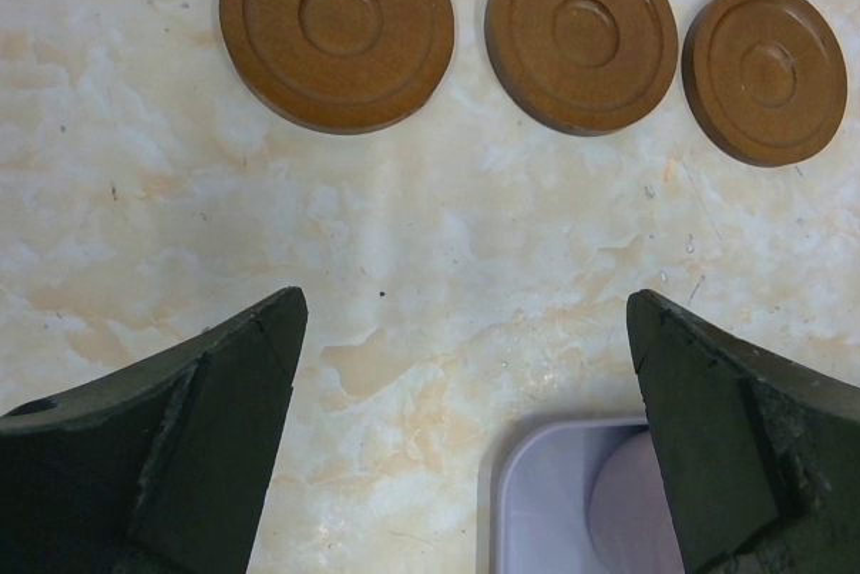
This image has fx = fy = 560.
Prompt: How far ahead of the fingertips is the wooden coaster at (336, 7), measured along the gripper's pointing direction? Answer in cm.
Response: ~17.3 centimetres.

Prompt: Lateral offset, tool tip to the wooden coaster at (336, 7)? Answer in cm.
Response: Left: 6.4 centimetres.

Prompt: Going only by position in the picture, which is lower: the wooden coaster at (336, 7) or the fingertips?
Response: The fingertips.

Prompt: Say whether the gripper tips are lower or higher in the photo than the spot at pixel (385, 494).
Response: Higher.

